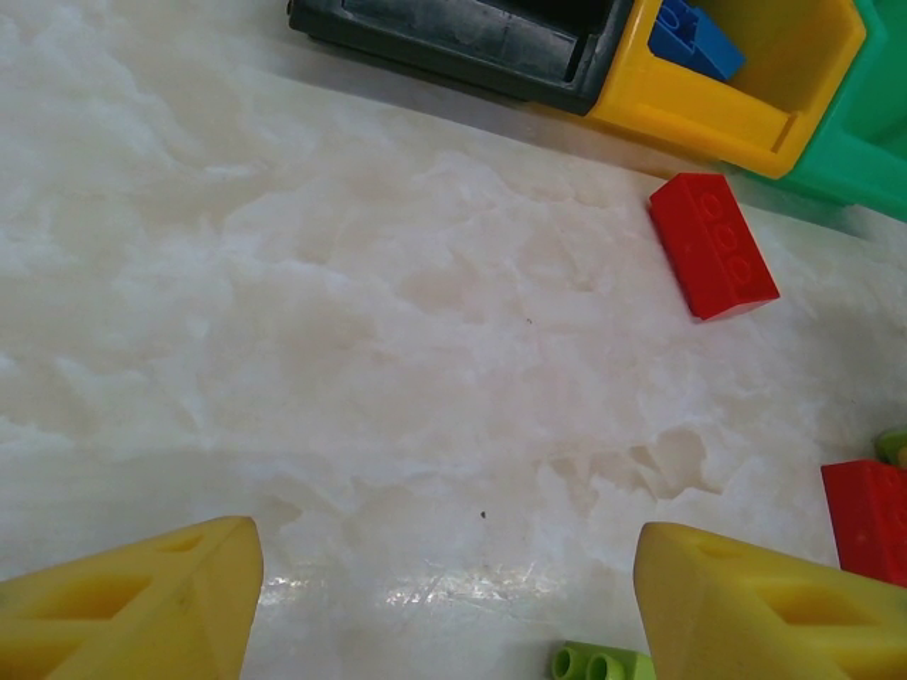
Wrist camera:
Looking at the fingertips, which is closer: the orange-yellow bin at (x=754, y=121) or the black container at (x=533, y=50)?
The black container.

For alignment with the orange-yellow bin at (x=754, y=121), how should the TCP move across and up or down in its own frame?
5.5 inches right / 2.1 inches up.

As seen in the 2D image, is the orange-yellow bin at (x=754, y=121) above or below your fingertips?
Above.

